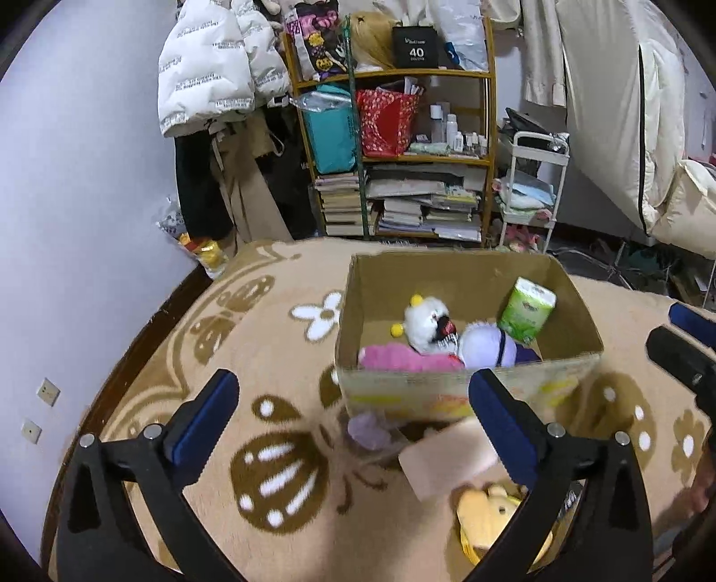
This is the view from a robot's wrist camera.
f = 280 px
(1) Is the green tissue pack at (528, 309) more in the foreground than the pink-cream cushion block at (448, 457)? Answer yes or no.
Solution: no
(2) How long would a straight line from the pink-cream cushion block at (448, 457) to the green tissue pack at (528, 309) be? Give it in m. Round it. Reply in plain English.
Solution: About 0.19 meters, straight-line.
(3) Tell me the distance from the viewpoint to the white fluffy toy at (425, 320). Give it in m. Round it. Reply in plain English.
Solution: It's roughly 0.31 meters from the lens.
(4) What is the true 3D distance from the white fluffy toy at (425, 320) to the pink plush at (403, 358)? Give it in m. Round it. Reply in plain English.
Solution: About 0.06 meters, straight-line.
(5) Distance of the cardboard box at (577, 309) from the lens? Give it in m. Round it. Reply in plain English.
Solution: I'd say 0.22 meters.
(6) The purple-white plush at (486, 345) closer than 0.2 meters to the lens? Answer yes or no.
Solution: no
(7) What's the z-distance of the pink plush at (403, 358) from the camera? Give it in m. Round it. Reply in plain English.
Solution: Close to 0.28 meters.
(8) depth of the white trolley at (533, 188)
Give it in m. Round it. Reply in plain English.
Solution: 0.76 meters from the camera.
